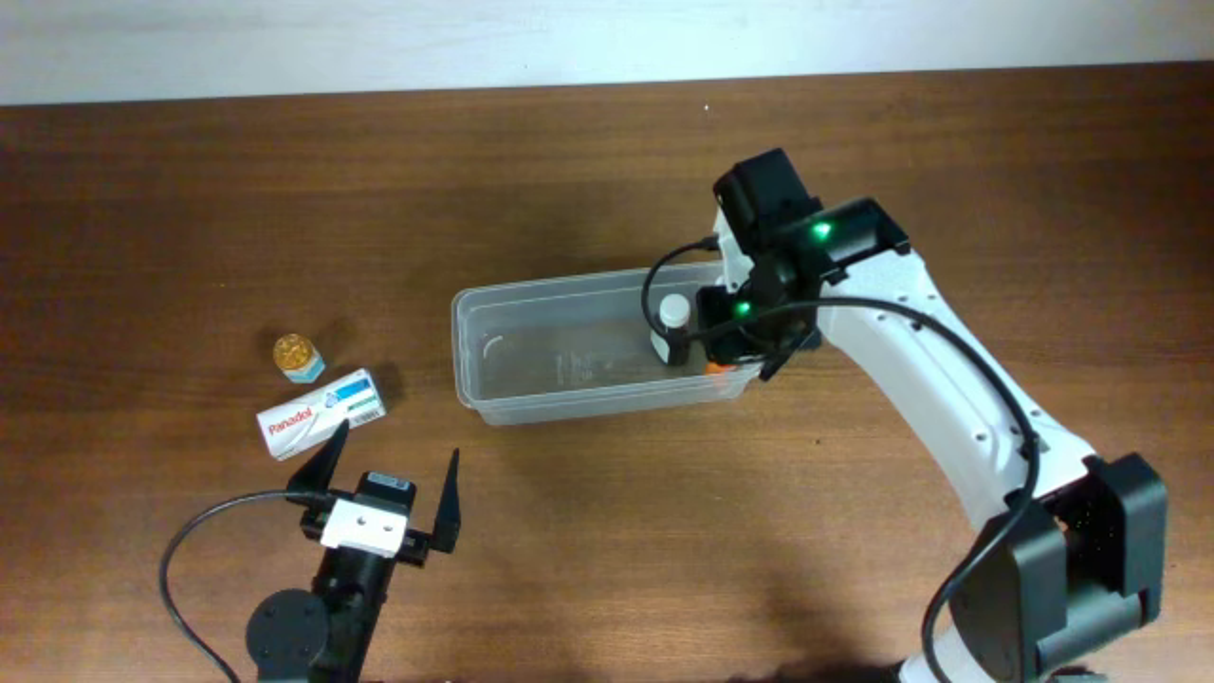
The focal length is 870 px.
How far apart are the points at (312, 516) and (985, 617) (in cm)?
48.9
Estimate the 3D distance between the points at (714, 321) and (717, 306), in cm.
1.4
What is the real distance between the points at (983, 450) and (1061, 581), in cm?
7.4
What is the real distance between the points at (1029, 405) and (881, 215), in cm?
16.0
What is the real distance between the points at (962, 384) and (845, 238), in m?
0.127
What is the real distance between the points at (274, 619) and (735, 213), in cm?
44.2
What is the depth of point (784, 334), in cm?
69.2
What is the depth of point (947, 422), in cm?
48.2
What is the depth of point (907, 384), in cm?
51.0
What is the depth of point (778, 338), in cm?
70.2
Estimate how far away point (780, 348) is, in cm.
73.6
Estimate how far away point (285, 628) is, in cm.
59.4
